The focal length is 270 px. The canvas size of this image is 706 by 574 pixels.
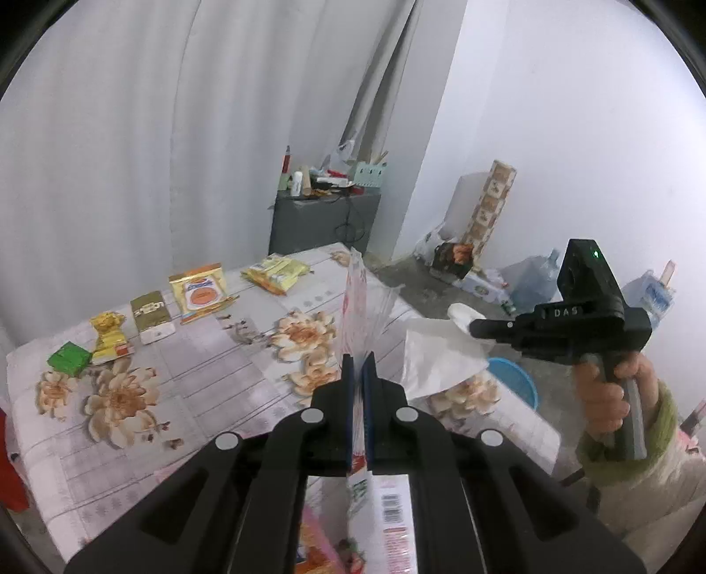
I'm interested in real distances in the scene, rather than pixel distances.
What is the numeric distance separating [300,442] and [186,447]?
23.8 centimetres

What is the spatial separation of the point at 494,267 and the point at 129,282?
2058 millimetres

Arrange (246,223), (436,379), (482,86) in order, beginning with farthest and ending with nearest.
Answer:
(482,86), (246,223), (436,379)

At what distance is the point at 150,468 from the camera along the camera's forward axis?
0.177m

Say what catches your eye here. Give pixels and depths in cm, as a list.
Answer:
- snack packets [201, 294]: 37.0 cm
- floral tablecloth [190, 398]: 25.9 cm
- grey cabinet [318, 221]: 112.5 cm

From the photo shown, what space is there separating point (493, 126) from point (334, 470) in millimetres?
2021

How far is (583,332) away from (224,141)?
1.043 meters

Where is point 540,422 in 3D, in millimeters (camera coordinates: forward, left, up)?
(323, -296, -195)

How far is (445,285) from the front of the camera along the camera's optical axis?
157.1 centimetres

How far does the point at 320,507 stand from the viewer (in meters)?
0.204

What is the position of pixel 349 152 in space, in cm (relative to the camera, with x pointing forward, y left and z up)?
(129.6, 1.8, 77.7)

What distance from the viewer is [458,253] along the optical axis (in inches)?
58.37

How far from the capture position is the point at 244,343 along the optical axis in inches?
13.57

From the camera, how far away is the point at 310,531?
0.160 meters

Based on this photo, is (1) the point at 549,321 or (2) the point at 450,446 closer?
(2) the point at 450,446

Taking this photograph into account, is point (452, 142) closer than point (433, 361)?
No

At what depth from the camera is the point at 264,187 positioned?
99.4 centimetres

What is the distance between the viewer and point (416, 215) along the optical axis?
155.2 cm
